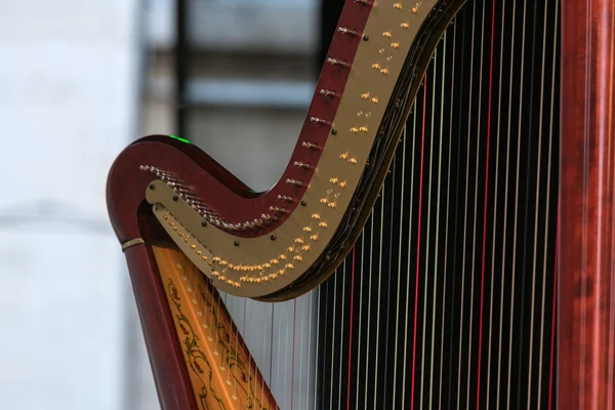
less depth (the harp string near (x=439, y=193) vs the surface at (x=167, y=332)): The harp string near (x=439, y=193)
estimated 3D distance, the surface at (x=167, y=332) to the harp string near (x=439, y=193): 0.69 m
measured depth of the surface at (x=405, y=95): 1.89 m
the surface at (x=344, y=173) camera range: 1.96 m
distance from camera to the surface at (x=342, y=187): 1.97 m
